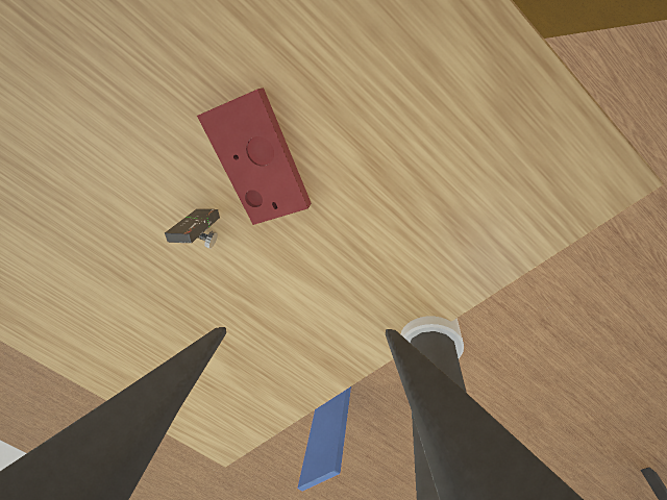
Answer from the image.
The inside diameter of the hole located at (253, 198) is 2.3 cm.
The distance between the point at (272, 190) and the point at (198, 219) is 10.4 cm.
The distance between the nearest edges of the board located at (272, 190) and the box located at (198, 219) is 4.7 cm.
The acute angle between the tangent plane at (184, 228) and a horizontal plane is 89°.
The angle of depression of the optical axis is 59°.
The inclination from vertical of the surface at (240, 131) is 90°.
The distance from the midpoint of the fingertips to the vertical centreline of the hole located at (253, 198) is 12.4 cm.
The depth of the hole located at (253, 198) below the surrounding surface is 0.7 cm.
